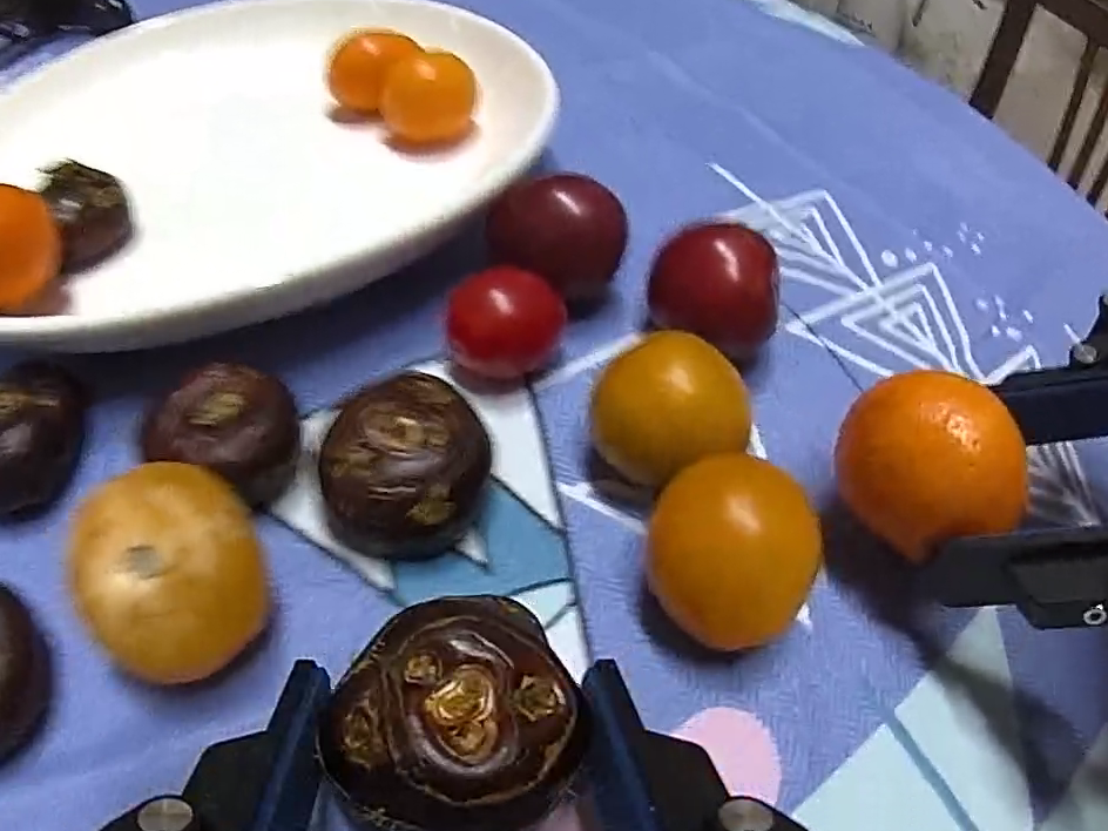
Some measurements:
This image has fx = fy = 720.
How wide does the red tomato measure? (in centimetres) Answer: 3.0
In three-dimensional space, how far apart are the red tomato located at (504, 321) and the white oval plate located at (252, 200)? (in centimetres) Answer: 11.7
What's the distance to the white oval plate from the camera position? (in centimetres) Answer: 22.7
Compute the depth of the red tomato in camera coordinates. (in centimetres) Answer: 16.9
